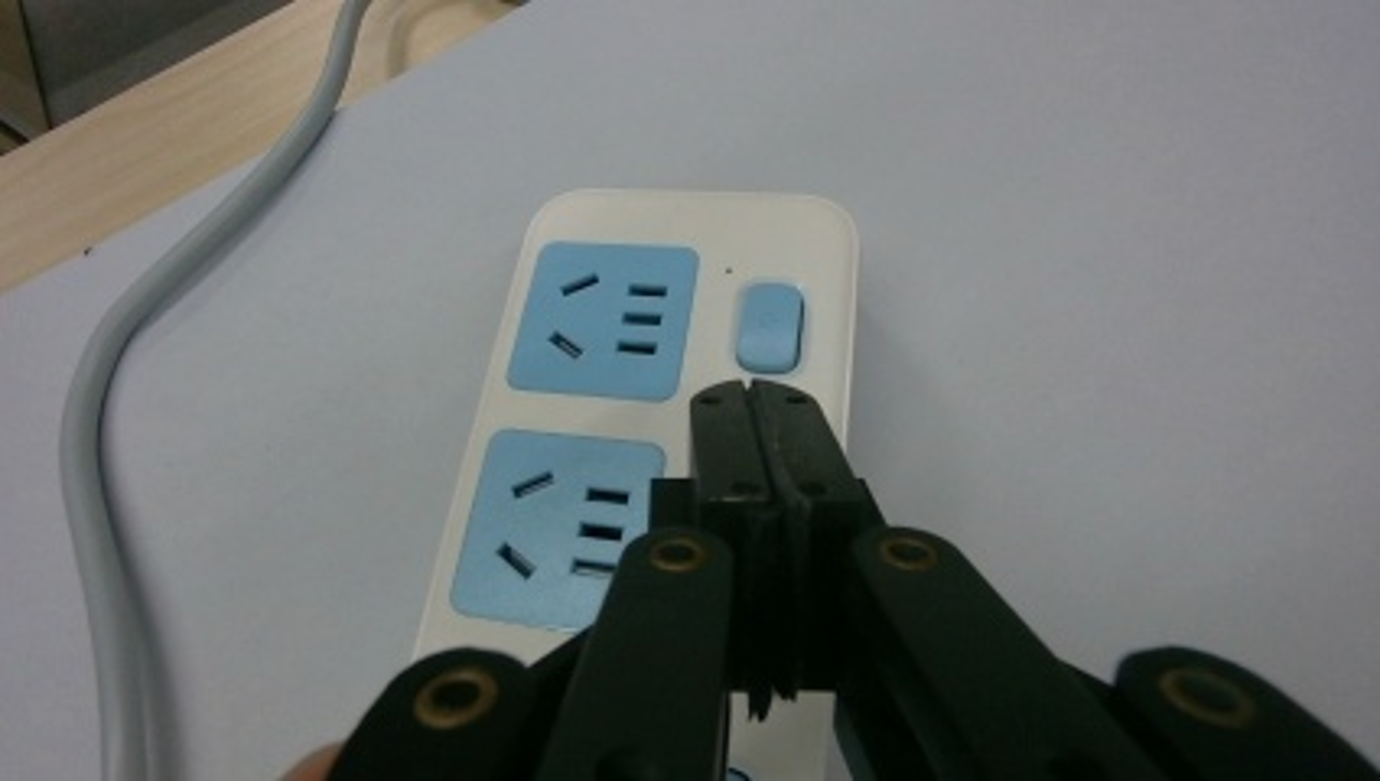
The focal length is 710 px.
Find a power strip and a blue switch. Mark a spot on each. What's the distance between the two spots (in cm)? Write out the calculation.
Power strip: pixel (688, 287), depth ≈ 13.9 cm
Blue switch: pixel (772, 301), depth ≈ 13.4 cm
Offset across the image ≈ 1.6 cm
Depth offset = 13.9 - 13.4 = 0.5 cm
Distance = √(offset across the image² + depth offset²) = √(1.6² + 0.5²) = 1.7 cm
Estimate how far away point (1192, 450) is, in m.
0.143
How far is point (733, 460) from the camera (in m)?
0.085
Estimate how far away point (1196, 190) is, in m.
0.166
